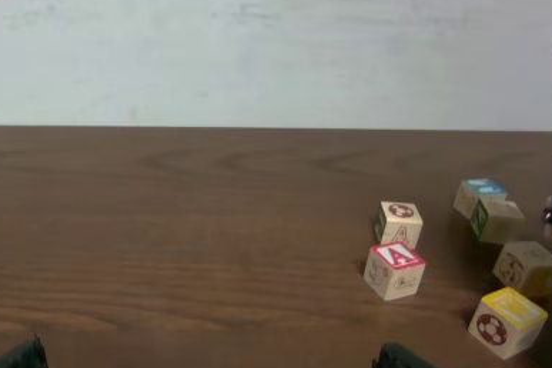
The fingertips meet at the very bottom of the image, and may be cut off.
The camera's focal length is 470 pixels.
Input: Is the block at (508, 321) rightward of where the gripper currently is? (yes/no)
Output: Yes.
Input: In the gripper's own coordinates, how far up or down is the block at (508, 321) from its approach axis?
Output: 12.4 cm down.
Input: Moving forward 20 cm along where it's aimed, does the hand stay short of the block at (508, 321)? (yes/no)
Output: No.
